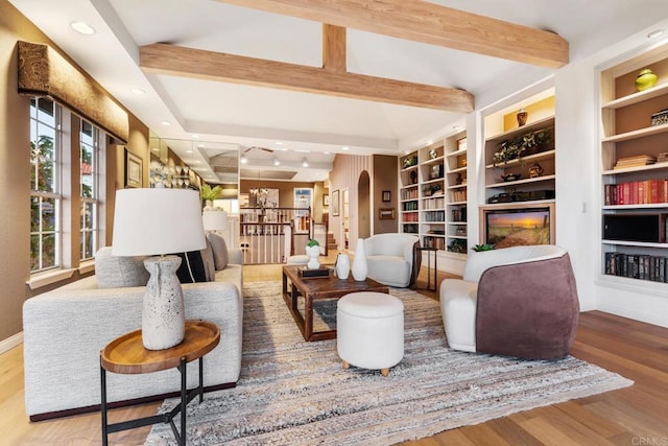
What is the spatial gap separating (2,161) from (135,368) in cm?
231

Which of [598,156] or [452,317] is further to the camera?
[598,156]

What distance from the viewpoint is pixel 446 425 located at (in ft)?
4.86

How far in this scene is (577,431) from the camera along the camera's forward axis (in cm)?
144

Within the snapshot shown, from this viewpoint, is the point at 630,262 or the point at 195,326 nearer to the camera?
the point at 195,326

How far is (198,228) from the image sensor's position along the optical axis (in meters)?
1.39

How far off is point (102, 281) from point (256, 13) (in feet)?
11.0

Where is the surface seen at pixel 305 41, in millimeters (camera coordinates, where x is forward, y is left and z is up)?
(4137, 389, 2461)

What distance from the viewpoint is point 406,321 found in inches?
117

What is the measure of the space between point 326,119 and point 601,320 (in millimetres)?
5092

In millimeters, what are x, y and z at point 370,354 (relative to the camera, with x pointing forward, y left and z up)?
(1932, -228, -832)

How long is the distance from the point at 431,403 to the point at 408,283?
8.97 ft

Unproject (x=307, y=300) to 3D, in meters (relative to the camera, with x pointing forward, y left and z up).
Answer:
(2.46, 0.21, -0.62)

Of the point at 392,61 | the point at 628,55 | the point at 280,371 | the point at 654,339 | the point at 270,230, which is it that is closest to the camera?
the point at 280,371

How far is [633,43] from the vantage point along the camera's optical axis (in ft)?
9.43

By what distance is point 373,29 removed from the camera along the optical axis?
8.79 ft

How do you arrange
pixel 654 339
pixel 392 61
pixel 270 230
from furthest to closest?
1. pixel 270 230
2. pixel 392 61
3. pixel 654 339

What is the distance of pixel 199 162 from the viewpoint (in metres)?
7.55

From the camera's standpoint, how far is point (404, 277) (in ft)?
14.0

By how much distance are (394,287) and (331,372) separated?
2512 millimetres

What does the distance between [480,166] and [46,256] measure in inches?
219

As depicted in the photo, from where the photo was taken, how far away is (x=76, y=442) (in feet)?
4.49
